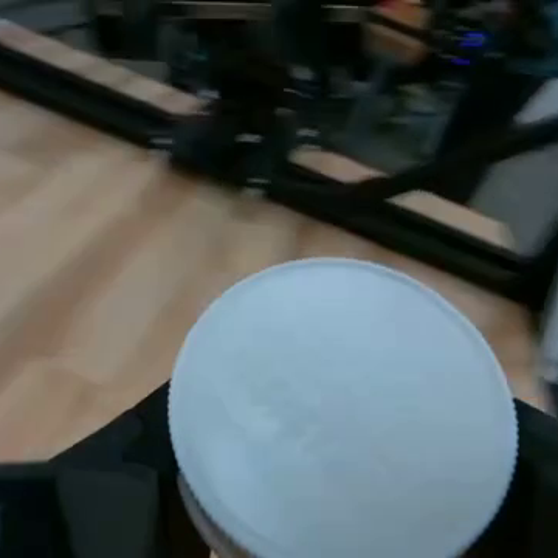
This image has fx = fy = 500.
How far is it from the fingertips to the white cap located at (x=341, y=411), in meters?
Approximately 0.044 m

